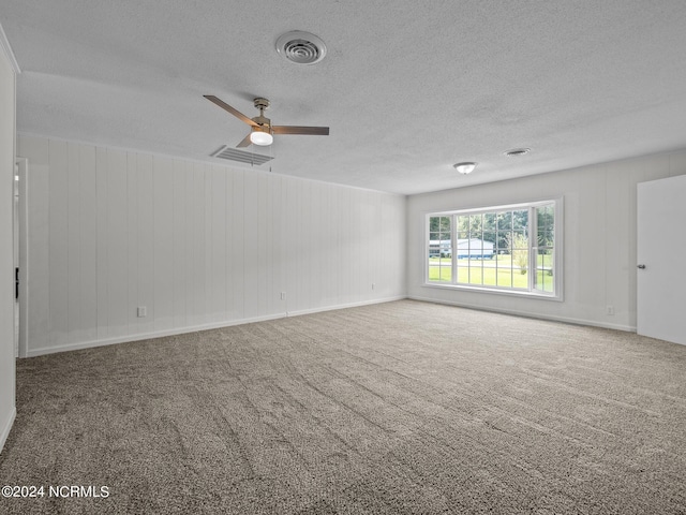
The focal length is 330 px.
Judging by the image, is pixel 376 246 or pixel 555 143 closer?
pixel 555 143

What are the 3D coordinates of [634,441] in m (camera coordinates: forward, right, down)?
(2.00, 1.74, 1.10)

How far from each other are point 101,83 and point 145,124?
2.79 ft

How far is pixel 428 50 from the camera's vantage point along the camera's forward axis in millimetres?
2117

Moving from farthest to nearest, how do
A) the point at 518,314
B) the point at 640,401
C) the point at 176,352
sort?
the point at 518,314
the point at 176,352
the point at 640,401

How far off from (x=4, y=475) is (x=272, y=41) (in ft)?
9.02

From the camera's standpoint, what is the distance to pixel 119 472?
1721 mm

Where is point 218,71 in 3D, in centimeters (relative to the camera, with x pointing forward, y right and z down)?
(235, -88, -131)

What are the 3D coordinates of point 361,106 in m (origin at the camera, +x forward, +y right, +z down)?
(2.95, 0.17, -1.33)

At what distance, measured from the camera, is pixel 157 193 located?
445 centimetres

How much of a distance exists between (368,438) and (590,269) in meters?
4.66

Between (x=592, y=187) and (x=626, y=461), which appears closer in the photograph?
(x=626, y=461)

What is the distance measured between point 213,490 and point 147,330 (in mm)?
3392

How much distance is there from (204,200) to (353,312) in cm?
310

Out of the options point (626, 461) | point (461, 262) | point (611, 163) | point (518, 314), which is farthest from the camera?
point (461, 262)

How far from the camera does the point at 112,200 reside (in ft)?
13.5

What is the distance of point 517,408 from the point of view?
2418 mm

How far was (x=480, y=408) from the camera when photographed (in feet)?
7.95

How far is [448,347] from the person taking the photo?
3932mm

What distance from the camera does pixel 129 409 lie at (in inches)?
95.0

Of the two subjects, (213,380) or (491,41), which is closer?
(491,41)

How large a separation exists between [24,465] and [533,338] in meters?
4.83

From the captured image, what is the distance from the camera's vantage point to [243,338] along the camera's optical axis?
4.33m
